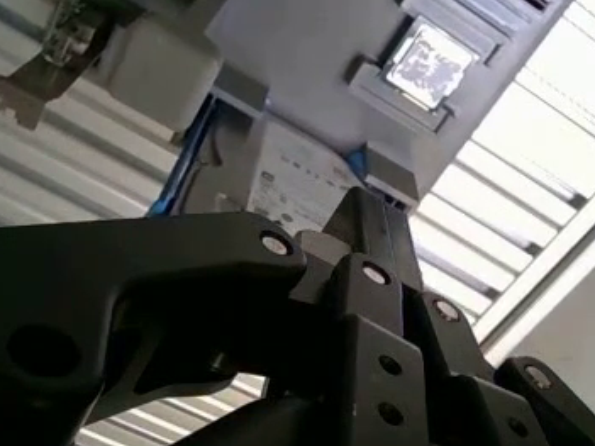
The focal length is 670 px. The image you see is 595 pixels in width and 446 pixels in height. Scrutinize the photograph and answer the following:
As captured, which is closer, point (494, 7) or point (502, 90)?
point (494, 7)

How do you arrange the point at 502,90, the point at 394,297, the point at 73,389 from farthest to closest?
the point at 502,90, the point at 394,297, the point at 73,389

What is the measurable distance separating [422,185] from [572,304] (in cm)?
118.9

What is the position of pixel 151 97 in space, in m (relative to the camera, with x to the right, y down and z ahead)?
(-0.046, -0.040, 0.218)

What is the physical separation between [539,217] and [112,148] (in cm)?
25.2

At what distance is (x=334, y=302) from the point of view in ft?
0.355

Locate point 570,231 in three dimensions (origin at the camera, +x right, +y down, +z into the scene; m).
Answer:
(0.166, 0.005, 0.397)

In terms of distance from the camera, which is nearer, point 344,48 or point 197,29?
point 197,29

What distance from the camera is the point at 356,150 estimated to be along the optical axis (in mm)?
368

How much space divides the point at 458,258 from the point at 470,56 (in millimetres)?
132

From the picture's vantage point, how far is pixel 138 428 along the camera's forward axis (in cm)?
50.2

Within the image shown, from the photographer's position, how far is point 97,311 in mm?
79

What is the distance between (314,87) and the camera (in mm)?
354

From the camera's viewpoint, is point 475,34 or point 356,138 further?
point 356,138

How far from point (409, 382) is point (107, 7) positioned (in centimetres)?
28.6

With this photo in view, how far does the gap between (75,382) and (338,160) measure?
29.5cm

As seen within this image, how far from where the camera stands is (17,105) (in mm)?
241

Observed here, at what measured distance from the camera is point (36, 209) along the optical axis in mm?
408

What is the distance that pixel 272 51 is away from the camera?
34.6 cm

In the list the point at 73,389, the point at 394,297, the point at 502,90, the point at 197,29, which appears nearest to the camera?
the point at 73,389

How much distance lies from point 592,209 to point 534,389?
314mm

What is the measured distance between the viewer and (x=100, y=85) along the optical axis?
36.2 centimetres

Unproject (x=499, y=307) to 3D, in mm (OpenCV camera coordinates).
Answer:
(131, 55, 426)
